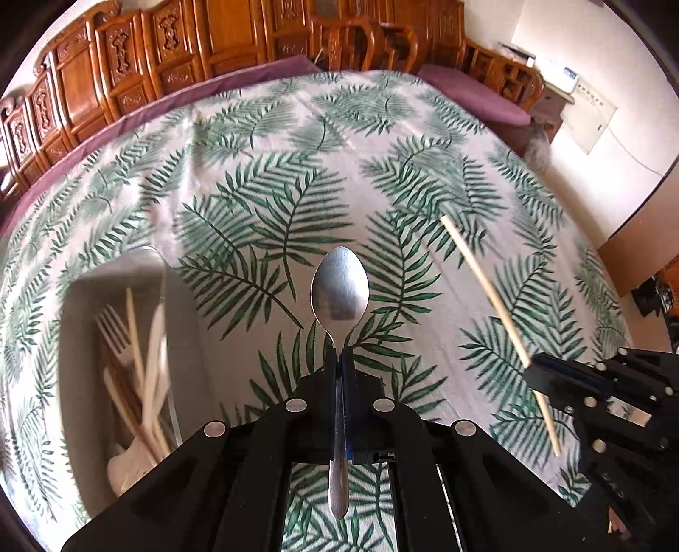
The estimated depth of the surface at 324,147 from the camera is 276 mm.
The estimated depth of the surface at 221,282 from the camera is 195 mm.
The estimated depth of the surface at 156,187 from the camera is 243 mm.
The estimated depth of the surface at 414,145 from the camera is 293 mm.
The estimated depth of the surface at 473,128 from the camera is 345 mm.
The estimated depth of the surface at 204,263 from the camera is 201 mm.
